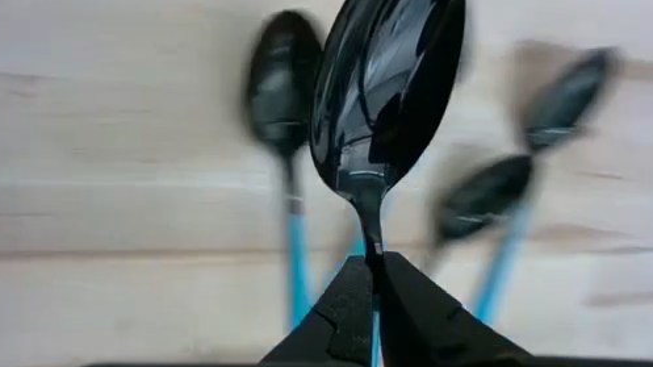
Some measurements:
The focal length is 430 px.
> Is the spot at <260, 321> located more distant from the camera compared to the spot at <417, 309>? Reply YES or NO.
YES
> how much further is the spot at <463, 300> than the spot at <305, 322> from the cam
approximately 196mm
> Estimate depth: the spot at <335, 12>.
approximately 199mm
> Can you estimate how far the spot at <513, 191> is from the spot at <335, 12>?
approximately 130mm
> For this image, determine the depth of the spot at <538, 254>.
approximately 274mm
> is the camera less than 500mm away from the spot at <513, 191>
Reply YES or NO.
YES
